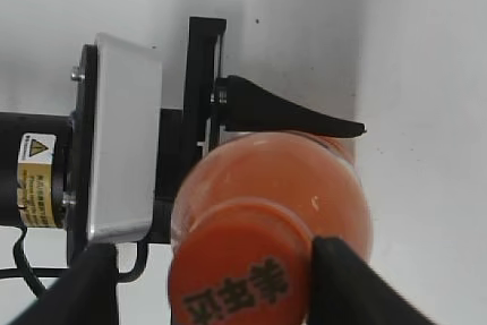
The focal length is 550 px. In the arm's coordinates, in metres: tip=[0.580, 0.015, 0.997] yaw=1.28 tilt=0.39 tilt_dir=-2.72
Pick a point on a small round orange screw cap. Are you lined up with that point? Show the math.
Small round orange screw cap: at (239, 294)
Where the gripper would land: (215, 285)
Error right in the image ~ 0.008 m
Error up in the image ~ 0.002 m
Image right, in the arm's axes = (cos(yaw), sin(yaw)) = (cos(1.28), sin(1.28)) = (0.287, 0.958)
Image up, in the arm's axes = (-sin(yaw), cos(yaw)) = (-0.958, 0.287)
Move = error right * image right + error up * image up = 0.008 * (0.287, 0.958) + 0.002 * (-0.958, 0.287) = (0.000, 0.008) m
Target = tip + move = (0.580, 0.015) + (0.000, 0.008) = (0.580, 0.023) m
Distance to move = sqrt(0.000**2 + 0.008**2) = 0.008 m
Lined up (within 0.02 m)? 0.008 < 0.02, so yes
